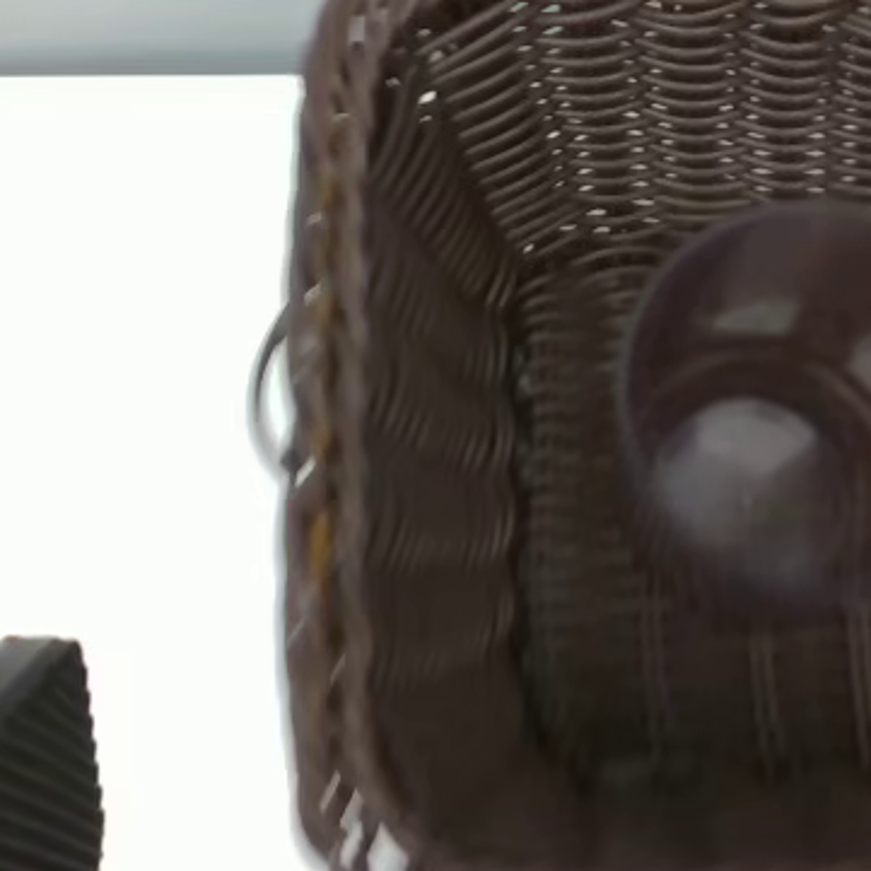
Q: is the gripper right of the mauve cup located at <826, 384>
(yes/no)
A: No
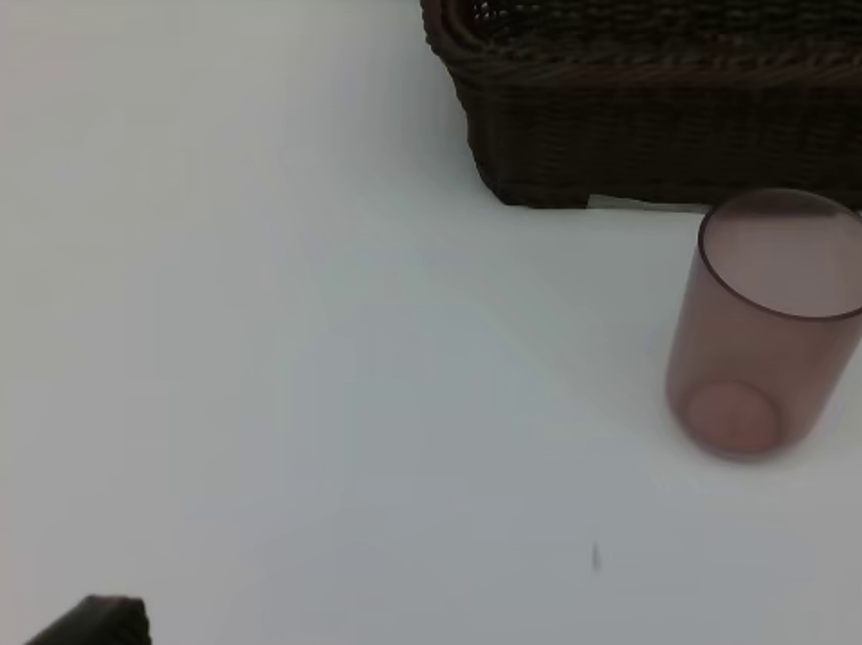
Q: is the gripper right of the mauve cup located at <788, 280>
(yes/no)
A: No
